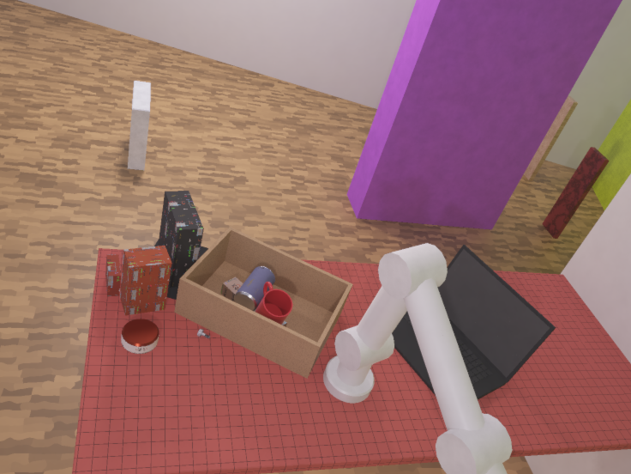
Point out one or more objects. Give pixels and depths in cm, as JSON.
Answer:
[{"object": "laptop", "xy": [480, 325], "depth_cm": 162.7}, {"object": "can", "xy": [254, 288], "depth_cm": 147.6}, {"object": "box", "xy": [145, 279], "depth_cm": 136.6}, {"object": "mug", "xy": [274, 304], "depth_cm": 148.6}]

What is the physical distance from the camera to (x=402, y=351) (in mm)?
1555

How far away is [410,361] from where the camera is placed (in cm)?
153.4

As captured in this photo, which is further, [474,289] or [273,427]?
[474,289]

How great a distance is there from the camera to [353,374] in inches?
53.72

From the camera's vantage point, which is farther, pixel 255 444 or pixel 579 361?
pixel 579 361

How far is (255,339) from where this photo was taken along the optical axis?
141.1 cm

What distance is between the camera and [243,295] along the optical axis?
4.790ft

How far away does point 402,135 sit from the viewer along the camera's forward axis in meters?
2.872

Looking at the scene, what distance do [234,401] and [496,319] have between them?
0.759 meters

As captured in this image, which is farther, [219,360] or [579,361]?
[579,361]

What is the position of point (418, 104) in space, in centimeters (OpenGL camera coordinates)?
(50.3, 64.5, -277.3)

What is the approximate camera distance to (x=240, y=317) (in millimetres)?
1389

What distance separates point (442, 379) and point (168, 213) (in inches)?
32.18

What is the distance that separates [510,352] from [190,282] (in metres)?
0.877

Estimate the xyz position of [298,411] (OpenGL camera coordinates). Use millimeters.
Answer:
(-39, -407, -1336)

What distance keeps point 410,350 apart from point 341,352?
30.0 cm

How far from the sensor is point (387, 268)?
45.60 inches
